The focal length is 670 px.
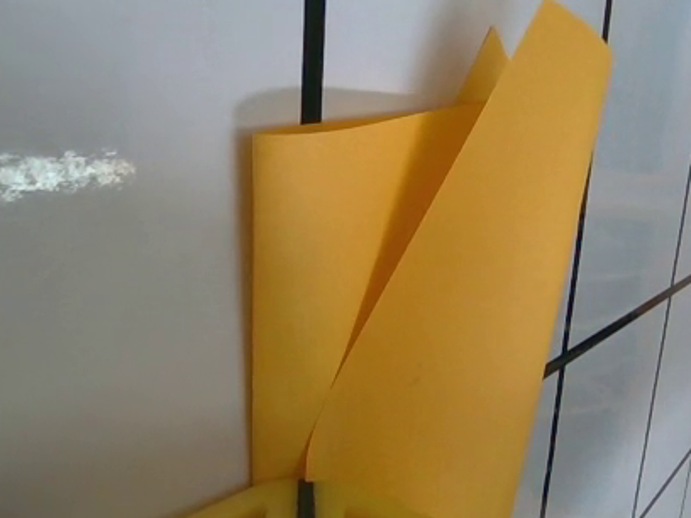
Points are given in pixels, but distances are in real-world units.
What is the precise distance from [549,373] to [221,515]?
0.369ft

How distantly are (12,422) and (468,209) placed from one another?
67mm

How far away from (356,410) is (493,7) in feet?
0.23

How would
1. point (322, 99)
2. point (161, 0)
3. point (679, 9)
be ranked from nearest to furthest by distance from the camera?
point (161, 0), point (322, 99), point (679, 9)

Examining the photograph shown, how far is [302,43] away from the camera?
0.269ft

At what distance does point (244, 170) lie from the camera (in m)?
0.08

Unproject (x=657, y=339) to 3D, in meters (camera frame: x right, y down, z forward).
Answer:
(0.113, 0.029, 0.250)

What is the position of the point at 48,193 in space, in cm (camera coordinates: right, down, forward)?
(-2.7, -0.6, 6.0)

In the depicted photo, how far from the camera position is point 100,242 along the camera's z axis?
0.213ft

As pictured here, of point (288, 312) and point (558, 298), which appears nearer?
point (288, 312)

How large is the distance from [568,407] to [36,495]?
5.98 inches

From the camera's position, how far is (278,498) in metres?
0.08

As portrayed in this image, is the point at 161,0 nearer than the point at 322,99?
Yes

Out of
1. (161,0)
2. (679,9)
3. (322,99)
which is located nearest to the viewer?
(161,0)

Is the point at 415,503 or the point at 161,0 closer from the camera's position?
the point at 161,0

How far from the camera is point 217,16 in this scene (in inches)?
2.81

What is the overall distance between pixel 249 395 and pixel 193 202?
0.03m

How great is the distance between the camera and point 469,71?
0.373 ft

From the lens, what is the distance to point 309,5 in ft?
0.27

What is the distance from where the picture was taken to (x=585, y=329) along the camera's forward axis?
0.604 feet

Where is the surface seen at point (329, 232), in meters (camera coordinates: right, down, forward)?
(-0.002, -0.003, 0.087)

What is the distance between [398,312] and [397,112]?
0.03 m

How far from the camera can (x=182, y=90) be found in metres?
0.07
